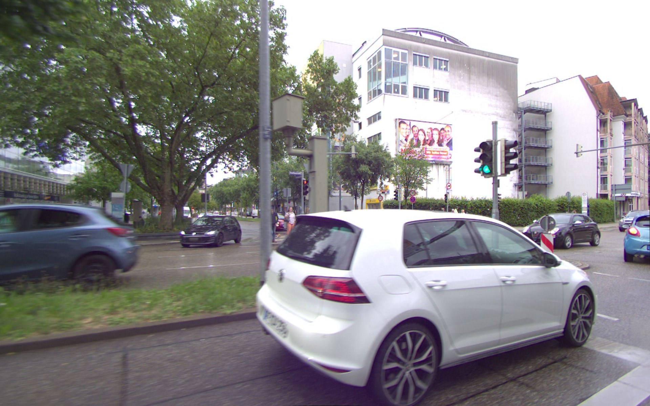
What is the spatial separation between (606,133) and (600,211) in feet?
58.1

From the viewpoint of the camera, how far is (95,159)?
3385 centimetres

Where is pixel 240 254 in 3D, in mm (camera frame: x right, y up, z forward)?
(-2977, -1620, 11384)

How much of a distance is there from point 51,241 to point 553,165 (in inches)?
2583

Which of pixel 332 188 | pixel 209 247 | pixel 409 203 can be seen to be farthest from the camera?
pixel 332 188

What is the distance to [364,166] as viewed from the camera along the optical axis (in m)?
26.9

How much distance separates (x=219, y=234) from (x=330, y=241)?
13827 mm

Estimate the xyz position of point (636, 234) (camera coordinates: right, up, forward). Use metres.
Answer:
(9.28, -0.83, 10.01)

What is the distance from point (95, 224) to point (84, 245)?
86 centimetres

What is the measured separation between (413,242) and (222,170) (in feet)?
118

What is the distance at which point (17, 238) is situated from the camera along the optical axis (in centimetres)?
529

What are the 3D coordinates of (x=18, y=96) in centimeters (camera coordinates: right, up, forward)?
(-1366, 462, 1473)

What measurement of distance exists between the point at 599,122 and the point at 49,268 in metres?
70.2

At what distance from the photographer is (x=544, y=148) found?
56.6 meters

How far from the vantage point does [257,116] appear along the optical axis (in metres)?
5.27

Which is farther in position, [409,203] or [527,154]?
[527,154]

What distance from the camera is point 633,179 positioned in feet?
190

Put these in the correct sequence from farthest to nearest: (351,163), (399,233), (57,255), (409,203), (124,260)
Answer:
(409,203) → (351,163) → (124,260) → (57,255) → (399,233)

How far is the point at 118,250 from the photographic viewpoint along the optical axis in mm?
5934

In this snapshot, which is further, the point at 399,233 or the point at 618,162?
the point at 618,162

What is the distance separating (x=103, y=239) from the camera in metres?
5.85

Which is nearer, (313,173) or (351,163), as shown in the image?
(313,173)

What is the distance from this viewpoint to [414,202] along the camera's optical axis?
37.8 metres
